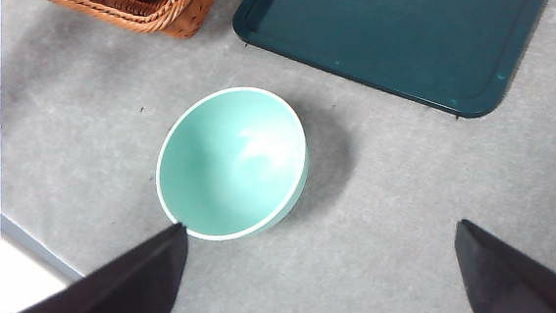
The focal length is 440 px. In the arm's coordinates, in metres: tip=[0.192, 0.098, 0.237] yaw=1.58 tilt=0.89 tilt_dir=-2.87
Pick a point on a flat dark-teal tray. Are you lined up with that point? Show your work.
Flat dark-teal tray: at (401, 13)
Going straight down, the gripper lands at: (415, 311)
Offset right in the image ≈ 0.012 m, ignoring height (the point only appears left of the landing spot because of the viewpoint)
Offset up in the image ≈ 0.250 m
Image right, in the arm's axes = (cos(yaw), sin(yaw)) = (cos(1.58), sin(1.58)) = (-0.009, 1.000)
Image up, in the arm's axes = (-sin(yaw), cos(yaw)) = (-1.000, -0.009)
Move = offset right · image right + offset up · image up = 0.012 · (-0.009, 1.000) + 0.250 · (-1.000, -0.009) = (-0.250, 0.010) m
Target = tip + move = (0.192, 0.098) + (-0.250, 0.010) = (-0.058, 0.108) m
Distance to move = √((-0.250)² + 0.010²) = 0.250 m
Lined up (within 0.02 m)? 0.250 ≥ 0.02, so no
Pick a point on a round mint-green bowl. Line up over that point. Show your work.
Round mint-green bowl: at (233, 162)
Going straight down, the gripper lands at: (415, 311)
Offset right in the image ≈ -0.146 m
Offset up in the image ≈ 0.122 m
Image right, in the arm's axes = (cos(yaw), sin(yaw)) = (cos(1.58), sin(1.58)) = (-0.009, 1.000)
Image up, in the arm's axes = (-sin(yaw), cos(yaw)) = (-1.000, -0.009)
Move = offset right · image right + offset up · image up = -0.146 · (-0.009, 1.000) + 0.122 · (-1.000, -0.009) = (-0.121, -0.147) m
Target = tip + move = (0.192, 0.098) + (-0.121, -0.147) = (0.071, -0.049) m
Distance to move = √((-0.121)² + (-0.147)²) = 0.190 m
Lined up before the move (within 0.02 m)? 0.190 ≥ 0.02, so no
